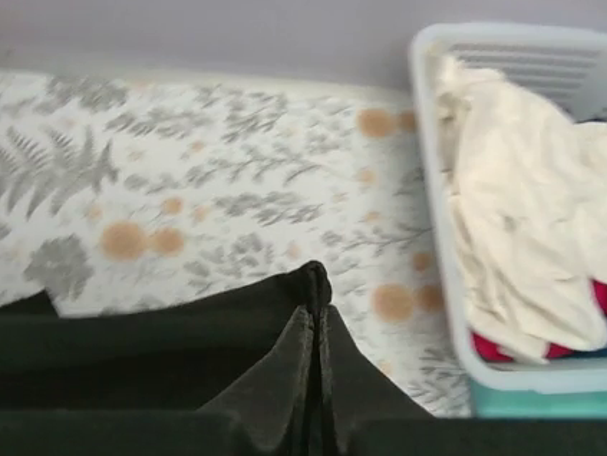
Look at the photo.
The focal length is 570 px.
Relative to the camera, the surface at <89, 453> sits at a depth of 0.033 meters.
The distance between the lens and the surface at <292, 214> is 0.568 meters.
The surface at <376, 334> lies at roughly 0.533 meters from the camera.
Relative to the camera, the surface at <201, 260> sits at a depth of 0.538 meters.
